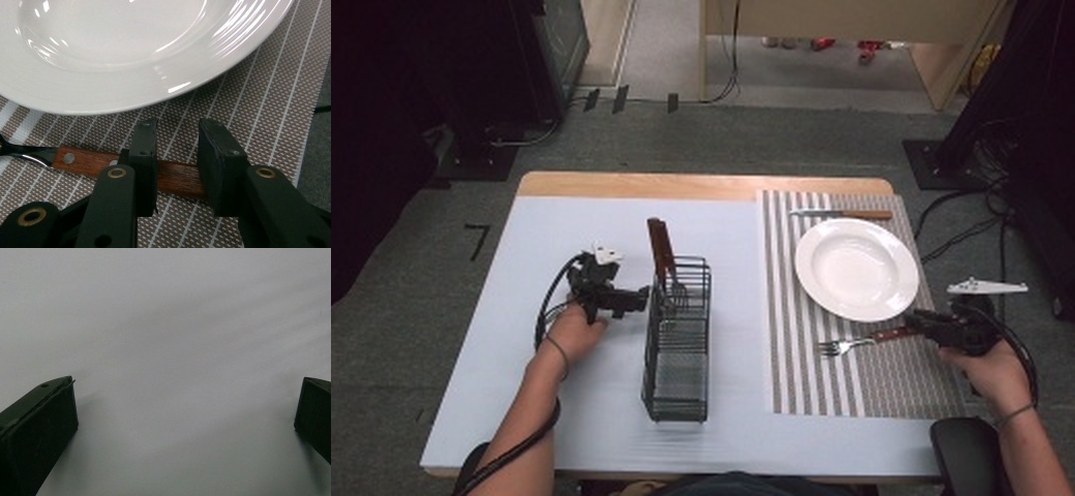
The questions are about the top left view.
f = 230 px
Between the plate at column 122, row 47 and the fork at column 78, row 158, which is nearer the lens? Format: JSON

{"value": "fork"}

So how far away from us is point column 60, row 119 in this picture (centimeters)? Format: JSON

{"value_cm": 14.6}

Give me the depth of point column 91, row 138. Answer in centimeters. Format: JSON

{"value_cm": 13.6}

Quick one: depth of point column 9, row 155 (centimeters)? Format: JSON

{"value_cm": 13.7}

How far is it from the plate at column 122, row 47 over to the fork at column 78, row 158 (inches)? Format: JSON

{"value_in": 3.1}

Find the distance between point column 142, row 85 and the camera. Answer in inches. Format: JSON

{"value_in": 4.2}

